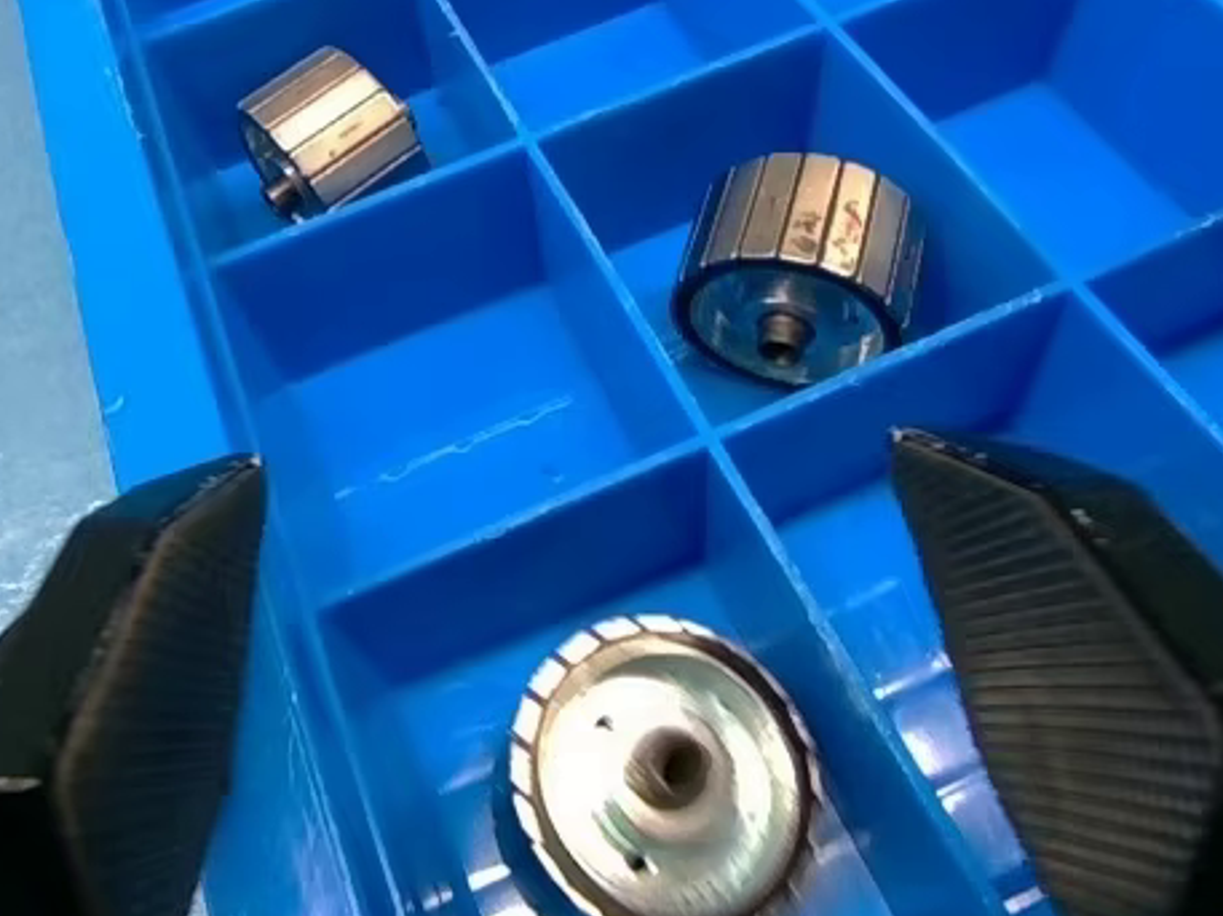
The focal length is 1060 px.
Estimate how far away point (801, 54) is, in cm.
17.4
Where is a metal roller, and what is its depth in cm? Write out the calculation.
Position in the image: (798, 282)
Edge pixels: (691, 239), (913, 299)
Span in the image = √((913 - 691)² + (299 - 239)²) = 230 px
Actual span ≈ 3.3 cm
Distance from the camera = focal length · actual span / span in the image = 1060 · 3.3 / 230 = 15.2 cm
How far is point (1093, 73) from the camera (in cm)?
19.1
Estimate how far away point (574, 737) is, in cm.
12.6
